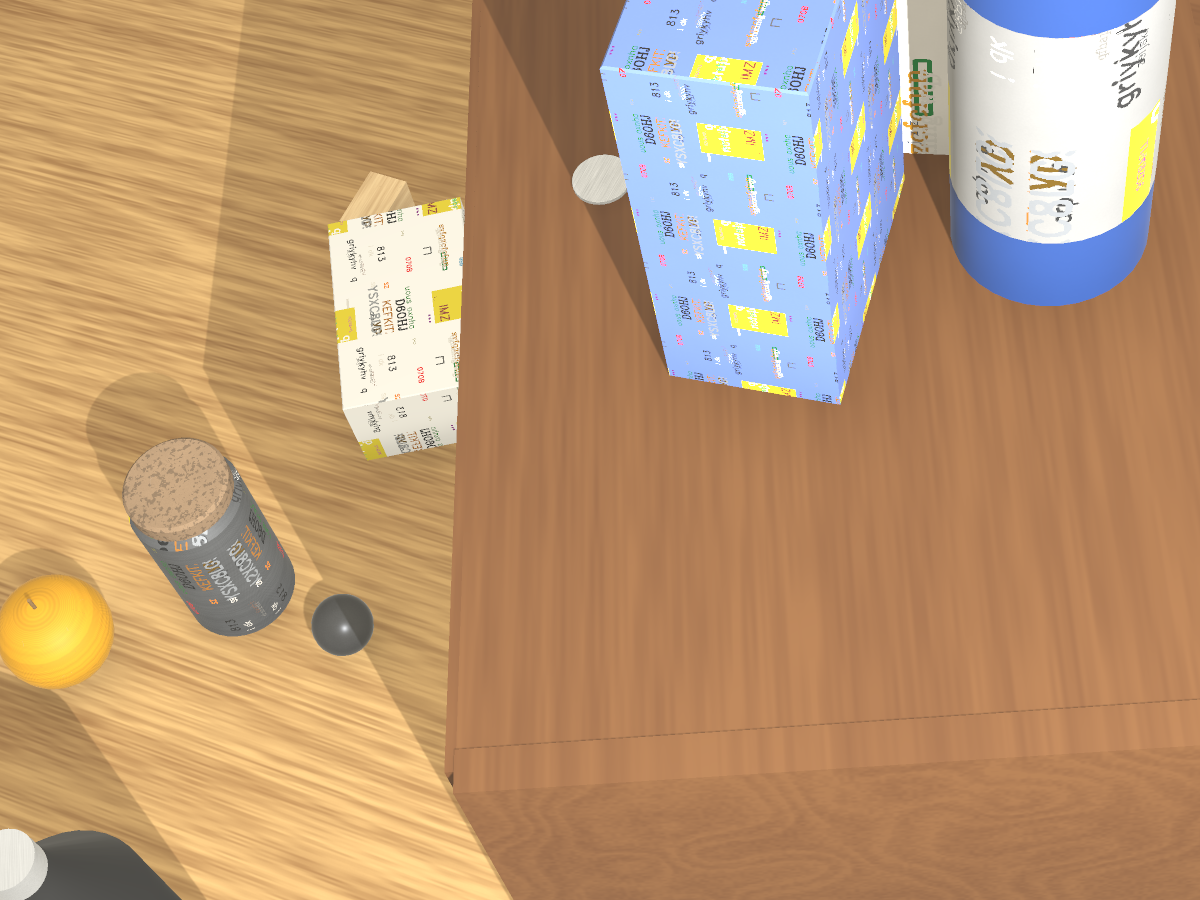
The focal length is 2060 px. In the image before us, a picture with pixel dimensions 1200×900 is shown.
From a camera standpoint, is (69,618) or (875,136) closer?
(875,136)

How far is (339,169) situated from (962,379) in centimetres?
85.6

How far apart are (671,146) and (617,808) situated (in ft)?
0.773

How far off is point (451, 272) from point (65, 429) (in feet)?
0.997

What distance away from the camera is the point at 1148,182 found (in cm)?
75.3

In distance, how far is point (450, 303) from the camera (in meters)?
1.381

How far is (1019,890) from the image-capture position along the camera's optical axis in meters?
0.811

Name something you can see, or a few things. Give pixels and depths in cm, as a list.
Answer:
- box [759,179]: 67.4 cm
- coin [599,180]: 85.2 cm

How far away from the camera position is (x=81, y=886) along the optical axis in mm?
977

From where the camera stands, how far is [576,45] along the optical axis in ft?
2.938

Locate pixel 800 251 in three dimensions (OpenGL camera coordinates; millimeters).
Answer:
(68, 68, -702)

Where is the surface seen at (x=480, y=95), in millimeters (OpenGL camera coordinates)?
(-51, 153, -889)

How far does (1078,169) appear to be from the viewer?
2.358ft

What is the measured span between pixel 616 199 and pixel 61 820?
66.2 cm

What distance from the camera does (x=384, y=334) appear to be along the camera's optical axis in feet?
4.515

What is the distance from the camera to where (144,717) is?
1.330 metres

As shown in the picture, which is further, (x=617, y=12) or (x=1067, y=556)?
(x=617, y=12)

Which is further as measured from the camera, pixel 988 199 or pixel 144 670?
pixel 144 670
